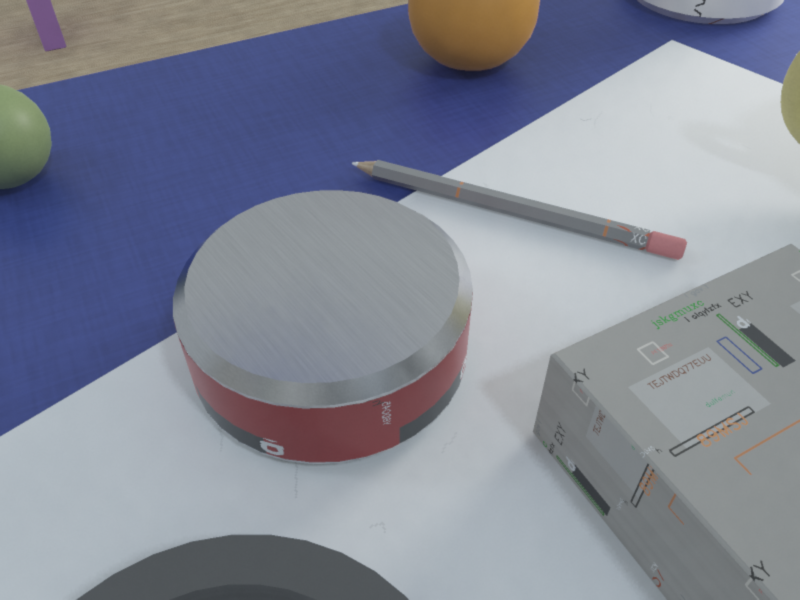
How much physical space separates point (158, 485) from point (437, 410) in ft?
0.260

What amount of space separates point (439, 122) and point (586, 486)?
0.186m

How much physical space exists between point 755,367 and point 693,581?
5.4 centimetres

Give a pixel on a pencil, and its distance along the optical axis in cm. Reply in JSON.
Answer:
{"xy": [527, 209], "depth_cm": 27.3}

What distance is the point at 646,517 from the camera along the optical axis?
0.568 ft

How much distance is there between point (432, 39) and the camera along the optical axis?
1.089 ft

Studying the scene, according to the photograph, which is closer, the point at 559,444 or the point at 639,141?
the point at 559,444

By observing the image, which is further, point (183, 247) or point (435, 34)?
point (435, 34)

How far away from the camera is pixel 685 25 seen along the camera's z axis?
0.390 m

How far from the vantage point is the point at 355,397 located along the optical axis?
0.182 metres

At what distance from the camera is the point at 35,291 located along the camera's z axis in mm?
253

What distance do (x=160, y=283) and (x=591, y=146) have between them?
0.603 ft

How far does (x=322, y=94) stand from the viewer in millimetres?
342

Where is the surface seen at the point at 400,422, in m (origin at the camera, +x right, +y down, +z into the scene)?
(0.000, 0.033, 0.197)

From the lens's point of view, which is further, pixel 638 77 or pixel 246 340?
pixel 638 77

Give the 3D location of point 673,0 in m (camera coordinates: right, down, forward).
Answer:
(0.143, -0.157, 0.384)

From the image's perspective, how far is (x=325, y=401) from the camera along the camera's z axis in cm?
18.1

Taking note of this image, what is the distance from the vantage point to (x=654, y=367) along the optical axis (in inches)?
7.18
